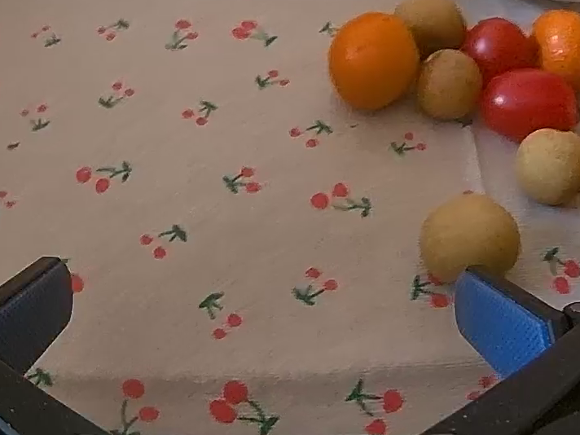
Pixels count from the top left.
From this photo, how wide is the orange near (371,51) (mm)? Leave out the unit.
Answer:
34
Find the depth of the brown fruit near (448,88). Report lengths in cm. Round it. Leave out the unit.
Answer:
21
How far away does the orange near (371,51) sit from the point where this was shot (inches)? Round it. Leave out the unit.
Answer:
8
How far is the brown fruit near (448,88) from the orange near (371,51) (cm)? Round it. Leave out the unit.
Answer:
3
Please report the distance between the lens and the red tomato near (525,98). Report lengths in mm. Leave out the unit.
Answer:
201
